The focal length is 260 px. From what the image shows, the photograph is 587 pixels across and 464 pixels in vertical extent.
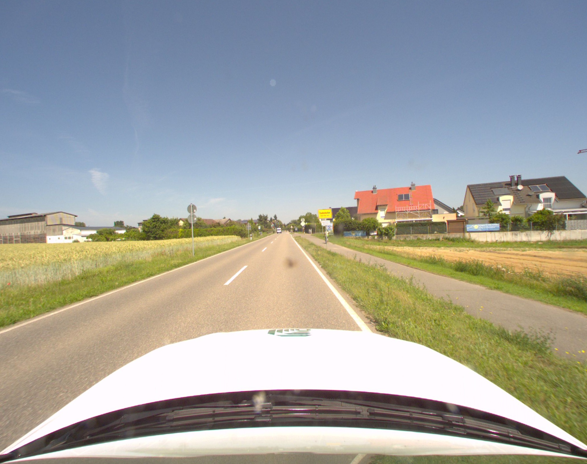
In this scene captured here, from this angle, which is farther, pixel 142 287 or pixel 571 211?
pixel 571 211

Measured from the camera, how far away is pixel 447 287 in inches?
334

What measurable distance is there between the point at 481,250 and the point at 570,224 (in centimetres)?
1912

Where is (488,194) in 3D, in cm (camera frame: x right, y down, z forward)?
(3644, -703, 5066)

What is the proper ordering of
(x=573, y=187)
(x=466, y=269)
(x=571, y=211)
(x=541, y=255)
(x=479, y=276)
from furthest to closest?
(x=573, y=187), (x=571, y=211), (x=541, y=255), (x=466, y=269), (x=479, y=276)

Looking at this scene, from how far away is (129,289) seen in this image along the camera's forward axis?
7.77 meters

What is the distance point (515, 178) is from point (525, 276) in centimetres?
5467

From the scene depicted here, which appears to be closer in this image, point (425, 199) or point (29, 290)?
point (29, 290)

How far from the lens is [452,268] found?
11918 mm

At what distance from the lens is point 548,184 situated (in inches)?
1906

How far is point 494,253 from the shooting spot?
23309mm

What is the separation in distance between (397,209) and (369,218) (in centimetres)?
1003

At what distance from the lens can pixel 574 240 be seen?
3552cm

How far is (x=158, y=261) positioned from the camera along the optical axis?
14.1 m

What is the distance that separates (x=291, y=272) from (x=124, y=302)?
535cm

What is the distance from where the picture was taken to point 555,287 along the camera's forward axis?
757cm

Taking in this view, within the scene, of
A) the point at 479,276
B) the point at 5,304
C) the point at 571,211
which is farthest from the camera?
the point at 571,211

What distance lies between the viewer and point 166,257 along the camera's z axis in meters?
15.8

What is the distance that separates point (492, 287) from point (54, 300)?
12115 mm

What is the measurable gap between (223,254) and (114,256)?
763 cm

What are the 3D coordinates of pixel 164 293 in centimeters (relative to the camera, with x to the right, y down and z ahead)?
(-342, 160, 692)

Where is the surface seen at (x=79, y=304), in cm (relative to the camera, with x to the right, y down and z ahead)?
(-501, 168, 605)

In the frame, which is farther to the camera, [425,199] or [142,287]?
[425,199]
